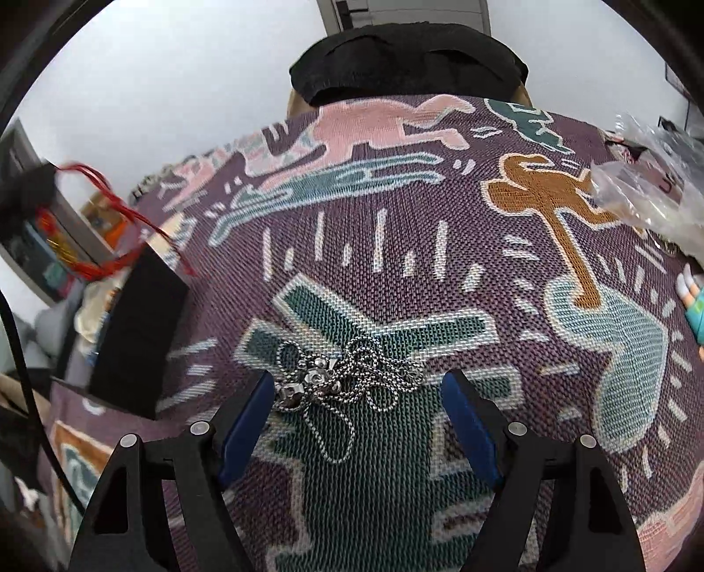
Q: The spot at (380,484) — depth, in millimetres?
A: I'd say 100 millimetres.
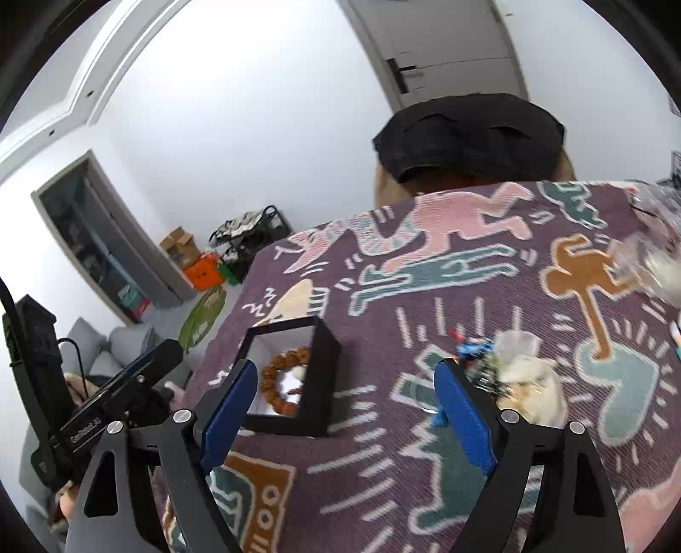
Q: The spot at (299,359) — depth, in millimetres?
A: I'd say 303 millimetres.
